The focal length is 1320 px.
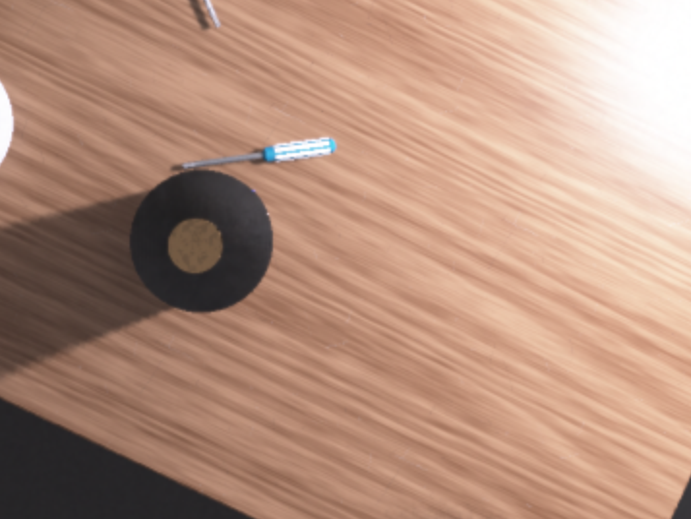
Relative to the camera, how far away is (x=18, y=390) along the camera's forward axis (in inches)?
40.98

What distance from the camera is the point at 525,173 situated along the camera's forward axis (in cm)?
105.8

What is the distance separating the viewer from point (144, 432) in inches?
41.28

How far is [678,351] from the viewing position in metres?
1.07
